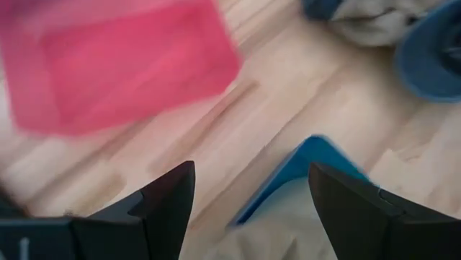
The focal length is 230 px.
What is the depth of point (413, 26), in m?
0.323
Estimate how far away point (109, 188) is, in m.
0.297
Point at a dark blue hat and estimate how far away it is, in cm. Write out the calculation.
Location: (428, 55)
Edge pixels: (428, 15), (428, 99)
Size in the image = 99 - 15 = 84 px
True size ≈ 11.9 cm
Depth = focal length * true size / size in the image = 230 * 11.9 / 84 = 32.6 cm
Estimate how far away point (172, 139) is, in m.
0.322
